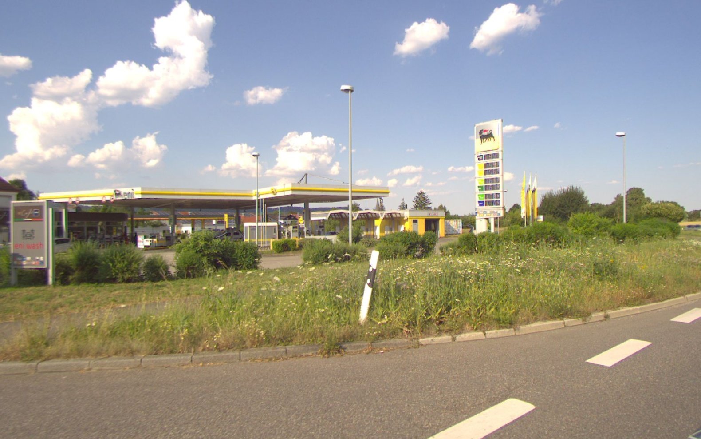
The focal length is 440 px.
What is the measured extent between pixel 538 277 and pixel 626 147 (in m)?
29.8

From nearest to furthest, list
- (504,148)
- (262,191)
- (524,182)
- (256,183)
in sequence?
1. (504,148)
2. (256,183)
3. (262,191)
4. (524,182)

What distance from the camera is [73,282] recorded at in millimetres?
11600

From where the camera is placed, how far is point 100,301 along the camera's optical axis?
810 centimetres

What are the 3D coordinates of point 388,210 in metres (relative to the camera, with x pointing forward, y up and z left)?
(66.22, 1.24, -5.75)

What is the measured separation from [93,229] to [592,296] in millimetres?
63929

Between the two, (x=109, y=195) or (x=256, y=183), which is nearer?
(x=256, y=183)

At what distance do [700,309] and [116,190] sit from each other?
4470 cm

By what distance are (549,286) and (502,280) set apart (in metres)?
1.59

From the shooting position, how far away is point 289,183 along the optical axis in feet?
129

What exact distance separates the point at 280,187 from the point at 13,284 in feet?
101

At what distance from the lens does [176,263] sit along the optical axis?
12731mm

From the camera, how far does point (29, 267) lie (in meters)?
10.2

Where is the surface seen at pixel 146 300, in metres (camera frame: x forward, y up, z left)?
(8.27, -1.45, 3.84)

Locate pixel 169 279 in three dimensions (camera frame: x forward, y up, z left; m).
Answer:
(12.29, -1.61, 5.06)

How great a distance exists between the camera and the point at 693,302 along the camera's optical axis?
809 centimetres

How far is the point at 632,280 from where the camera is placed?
868 cm

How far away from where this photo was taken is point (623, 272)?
9.09 meters

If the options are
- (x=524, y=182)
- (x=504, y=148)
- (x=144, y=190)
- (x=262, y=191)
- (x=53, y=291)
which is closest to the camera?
(x=53, y=291)

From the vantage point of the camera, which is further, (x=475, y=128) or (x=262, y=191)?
(x=262, y=191)

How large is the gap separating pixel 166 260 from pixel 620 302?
1090cm

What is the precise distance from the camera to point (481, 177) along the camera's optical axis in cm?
2378
